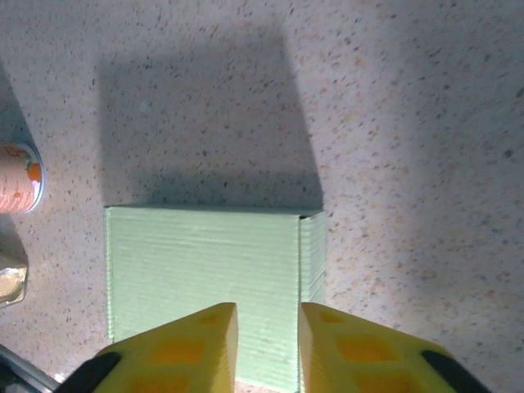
Robot, is the orange-and-white can at 22,182 under 71 centimeters from your finger tips? (Y/N) Y
